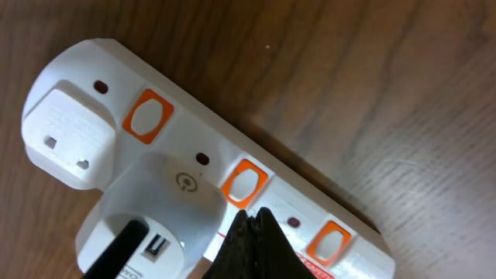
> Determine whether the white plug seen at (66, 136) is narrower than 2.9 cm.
no
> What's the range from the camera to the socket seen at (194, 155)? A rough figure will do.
That's 12 cm.
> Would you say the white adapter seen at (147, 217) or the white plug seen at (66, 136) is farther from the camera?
The white plug is further.
